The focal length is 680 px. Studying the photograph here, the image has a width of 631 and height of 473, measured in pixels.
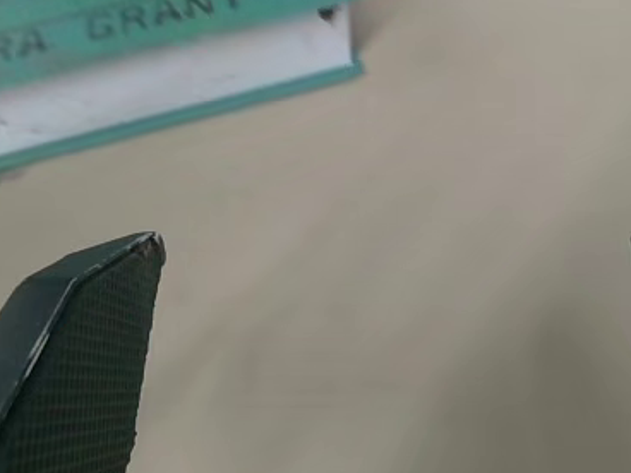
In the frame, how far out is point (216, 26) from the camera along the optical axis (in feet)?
0.715

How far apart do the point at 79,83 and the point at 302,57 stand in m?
0.072

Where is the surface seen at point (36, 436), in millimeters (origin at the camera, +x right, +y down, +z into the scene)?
(-26, 18, 65)

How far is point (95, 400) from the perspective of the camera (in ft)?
0.251

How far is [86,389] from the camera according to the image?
74mm

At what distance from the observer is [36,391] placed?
65 millimetres

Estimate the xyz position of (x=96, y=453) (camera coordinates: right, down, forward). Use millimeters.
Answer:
(-24, 24, 77)

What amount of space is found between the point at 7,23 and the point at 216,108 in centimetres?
7.9

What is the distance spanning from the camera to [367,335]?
0.158 metres

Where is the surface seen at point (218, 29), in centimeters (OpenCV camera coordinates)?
(-3.2, -6.7, 21.7)

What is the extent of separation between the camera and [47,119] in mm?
218

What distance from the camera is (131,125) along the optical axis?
0.225 metres

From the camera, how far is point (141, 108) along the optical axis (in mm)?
224

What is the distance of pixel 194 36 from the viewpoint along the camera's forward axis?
0.216 m
